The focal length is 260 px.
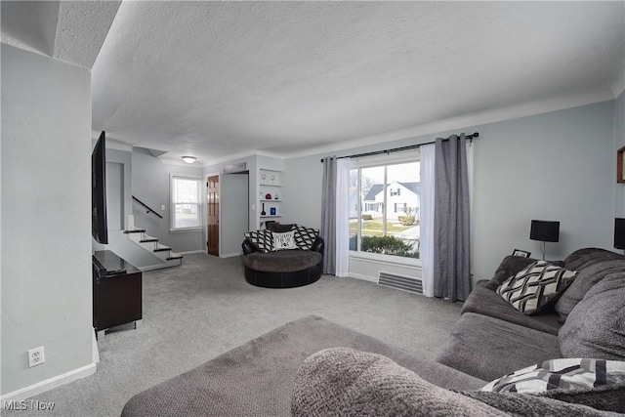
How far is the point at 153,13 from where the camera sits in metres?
1.59

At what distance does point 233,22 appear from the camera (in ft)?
5.48

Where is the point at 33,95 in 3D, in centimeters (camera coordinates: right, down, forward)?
(-187, -76, 174)

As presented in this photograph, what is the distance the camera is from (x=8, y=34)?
1.63m

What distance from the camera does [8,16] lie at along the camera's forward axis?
1526 mm

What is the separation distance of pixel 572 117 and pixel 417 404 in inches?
149

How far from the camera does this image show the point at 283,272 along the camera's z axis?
4129 mm

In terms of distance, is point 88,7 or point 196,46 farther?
point 196,46

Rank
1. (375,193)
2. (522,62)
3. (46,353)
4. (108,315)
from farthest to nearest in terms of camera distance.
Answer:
(375,193), (108,315), (522,62), (46,353)

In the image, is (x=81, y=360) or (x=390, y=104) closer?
(x=81, y=360)

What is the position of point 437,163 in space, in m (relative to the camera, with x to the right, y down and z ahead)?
(1.74, -0.62, 3.61)

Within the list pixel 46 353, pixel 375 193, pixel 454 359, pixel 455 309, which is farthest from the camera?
pixel 375 193

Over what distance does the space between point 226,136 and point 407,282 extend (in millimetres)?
3774

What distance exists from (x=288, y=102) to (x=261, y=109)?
0.43 meters

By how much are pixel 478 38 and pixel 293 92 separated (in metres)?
1.61

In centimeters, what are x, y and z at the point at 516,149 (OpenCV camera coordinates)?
(247, -71, 315)

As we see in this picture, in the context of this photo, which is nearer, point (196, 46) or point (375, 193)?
point (196, 46)

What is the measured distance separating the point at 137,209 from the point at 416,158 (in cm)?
583

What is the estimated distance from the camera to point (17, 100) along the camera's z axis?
168 centimetres

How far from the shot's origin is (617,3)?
150 cm

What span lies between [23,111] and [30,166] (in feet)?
1.17

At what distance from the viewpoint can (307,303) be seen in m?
3.49

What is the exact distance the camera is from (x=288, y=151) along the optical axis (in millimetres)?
5598
